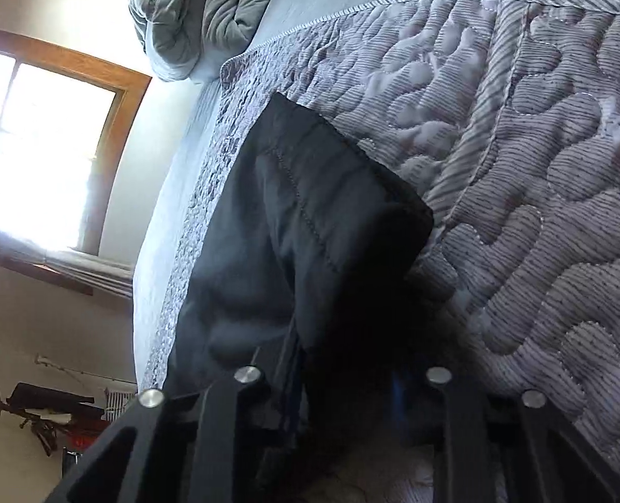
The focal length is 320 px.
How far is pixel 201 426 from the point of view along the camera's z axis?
0.063 metres

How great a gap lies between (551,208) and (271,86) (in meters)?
0.329

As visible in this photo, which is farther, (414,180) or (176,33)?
(176,33)

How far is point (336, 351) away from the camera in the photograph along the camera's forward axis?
0.100 metres

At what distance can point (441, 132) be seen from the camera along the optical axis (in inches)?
4.70

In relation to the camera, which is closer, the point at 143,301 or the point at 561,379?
the point at 561,379

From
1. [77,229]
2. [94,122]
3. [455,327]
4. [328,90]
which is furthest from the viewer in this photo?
[77,229]

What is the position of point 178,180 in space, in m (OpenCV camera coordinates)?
(-0.491, -0.256, 1.090)

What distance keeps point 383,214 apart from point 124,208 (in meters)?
2.329

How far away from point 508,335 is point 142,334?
1.304m

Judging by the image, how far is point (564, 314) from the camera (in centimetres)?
6.7

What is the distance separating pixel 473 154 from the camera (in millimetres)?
106

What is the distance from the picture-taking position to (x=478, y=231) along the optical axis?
0.328 feet

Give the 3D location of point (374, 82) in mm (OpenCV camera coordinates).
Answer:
(34, -93, 155)

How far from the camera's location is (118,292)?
6.735 ft

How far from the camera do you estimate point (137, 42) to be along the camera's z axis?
58.43 inches

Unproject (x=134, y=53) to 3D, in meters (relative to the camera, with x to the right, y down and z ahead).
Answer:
(-1.167, -1.230, 1.511)

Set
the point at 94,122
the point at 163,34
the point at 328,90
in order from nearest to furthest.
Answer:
the point at 328,90, the point at 163,34, the point at 94,122

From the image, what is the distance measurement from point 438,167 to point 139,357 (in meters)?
1.325

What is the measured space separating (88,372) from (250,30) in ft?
10.276

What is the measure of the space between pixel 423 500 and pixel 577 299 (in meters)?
0.092

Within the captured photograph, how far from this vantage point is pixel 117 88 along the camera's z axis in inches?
62.47

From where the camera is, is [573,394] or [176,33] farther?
[176,33]
